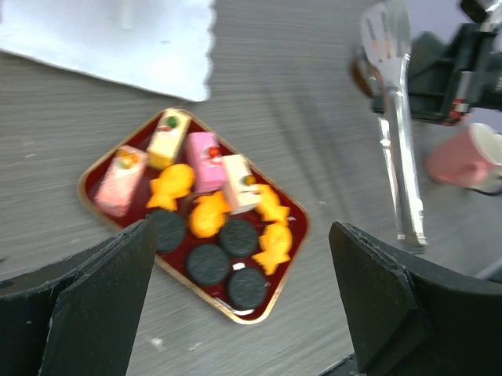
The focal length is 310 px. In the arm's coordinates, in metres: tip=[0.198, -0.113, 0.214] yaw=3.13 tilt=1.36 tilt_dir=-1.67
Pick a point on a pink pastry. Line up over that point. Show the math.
Pink pastry: pixel (202, 150)
Going straight down, the gripper lands at: (168, 289)
Offset right in the picture ≈ 0.014 m
Offset up in the picture ≈ 0.148 m
Picture right, in the arm's axes = (cos(yaw), sin(yaw)) = (cos(3.13), sin(3.13)) = (-1.000, 0.012)
Picture up, in the arm's axes = (-sin(yaw), cos(yaw)) = (-0.012, -1.000)
Move = offset right × picture right + offset up × picture up = 0.014 × (-1.000, 0.012) + 0.148 × (-0.012, -1.000) = (-0.016, -0.148) m
New position = tip + move = (0.198, -0.113) + (-0.016, -0.148) = (0.182, -0.261) m
Length of the move = √((-0.016)² + (-0.148)²) = 0.149 m
Lined up before the move (within 0.02 m)? 0.149 ≥ 0.02, so no
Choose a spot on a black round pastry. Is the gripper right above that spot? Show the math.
Black round pastry: pixel (208, 262)
Going straight down, the gripper lands at: (168, 289)
Offset right in the picture ≈ 0.036 m
Offset up in the picture ≈ 0.027 m
Picture right, in the arm's axes = (cos(yaw), sin(yaw)) = (cos(3.13), sin(3.13)) = (-1.000, 0.012)
Picture up, in the arm's axes = (-sin(yaw), cos(yaw)) = (-0.012, -1.000)
Move = offset right × picture right + offset up × picture up = 0.036 × (-1.000, 0.012) + 0.027 × (-0.012, -1.000) = (-0.036, -0.027) m
New position = tip + move = (0.198, -0.113) + (-0.036, -0.027) = (0.162, -0.140) m
Length of the move = √((-0.036)² + (-0.027)²) = 0.045 m
Lined up (within 0.02 m)? 0.045 ≥ 0.02, so no
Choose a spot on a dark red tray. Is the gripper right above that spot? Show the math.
Dark red tray: pixel (171, 262)
Going straight down, the gripper lands at: (168, 289)
Offset right in the picture ≈ -0.001 m
Offset up in the picture ≈ 0.027 m
Picture right, in the arm's axes = (cos(yaw), sin(yaw)) = (cos(3.13), sin(3.13)) = (-1.000, 0.012)
Picture up, in the arm's axes = (-sin(yaw), cos(yaw)) = (-0.012, -1.000)
Move = offset right × picture right + offset up × picture up = -0.001 × (-1.000, 0.012) + 0.027 × (-0.012, -1.000) = (0.001, -0.027) m
New position = tip + move = (0.198, -0.113) + (0.001, -0.027) = (0.199, -0.140) m
Length of the move = √(0.001² + (-0.027)²) = 0.027 m
Lined up (within 0.02 m)? 0.027 ≥ 0.02, so no
